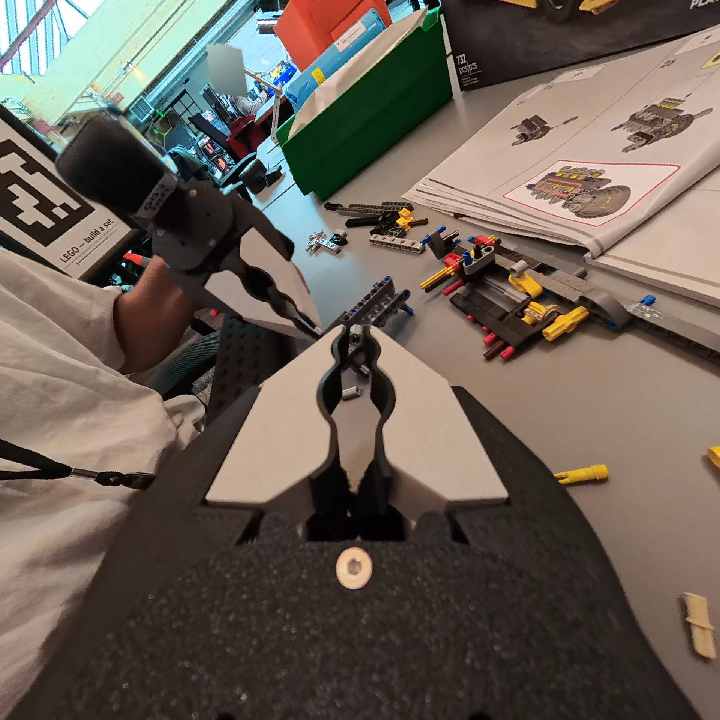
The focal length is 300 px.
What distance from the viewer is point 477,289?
22.7 centimetres

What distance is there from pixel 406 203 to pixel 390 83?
24.3 centimetres

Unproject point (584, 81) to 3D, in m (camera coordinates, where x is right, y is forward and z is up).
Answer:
(0.225, 0.303, 0.280)

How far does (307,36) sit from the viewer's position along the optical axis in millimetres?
1079

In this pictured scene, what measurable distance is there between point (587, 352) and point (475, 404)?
0.380 feet

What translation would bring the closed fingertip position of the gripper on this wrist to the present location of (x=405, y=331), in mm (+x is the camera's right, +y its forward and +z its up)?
(37, 92, 8)

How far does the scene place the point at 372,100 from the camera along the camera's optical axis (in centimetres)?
45.0

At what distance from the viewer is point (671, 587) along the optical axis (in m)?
0.10

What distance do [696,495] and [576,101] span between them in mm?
357

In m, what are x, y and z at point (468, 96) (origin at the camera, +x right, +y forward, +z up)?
(0.161, 0.450, 0.392)

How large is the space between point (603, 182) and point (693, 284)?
10.3 cm

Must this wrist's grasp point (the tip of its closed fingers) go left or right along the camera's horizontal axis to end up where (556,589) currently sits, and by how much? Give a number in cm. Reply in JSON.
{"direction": "right", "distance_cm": 3.4}

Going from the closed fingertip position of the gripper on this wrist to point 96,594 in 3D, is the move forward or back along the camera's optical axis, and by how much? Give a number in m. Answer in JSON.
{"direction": "back", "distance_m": 0.102}

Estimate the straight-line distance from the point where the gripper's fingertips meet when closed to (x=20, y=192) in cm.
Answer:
81.0

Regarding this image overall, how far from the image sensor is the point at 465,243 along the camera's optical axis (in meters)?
0.25

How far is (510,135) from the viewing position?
0.32 m

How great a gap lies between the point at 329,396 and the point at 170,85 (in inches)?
278.90

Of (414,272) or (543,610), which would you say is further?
(414,272)

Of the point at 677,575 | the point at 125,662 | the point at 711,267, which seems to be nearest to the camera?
the point at 125,662

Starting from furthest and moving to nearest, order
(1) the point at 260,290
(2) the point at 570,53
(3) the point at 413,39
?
(3) the point at 413,39
(2) the point at 570,53
(1) the point at 260,290

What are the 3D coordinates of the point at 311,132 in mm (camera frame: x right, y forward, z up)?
(-72, 452, 341)

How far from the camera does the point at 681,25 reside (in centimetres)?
26.0

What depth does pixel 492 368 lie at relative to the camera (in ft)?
0.61

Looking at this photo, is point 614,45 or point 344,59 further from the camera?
point 344,59

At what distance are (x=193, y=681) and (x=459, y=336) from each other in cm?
20.5

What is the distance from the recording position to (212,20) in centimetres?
455.6
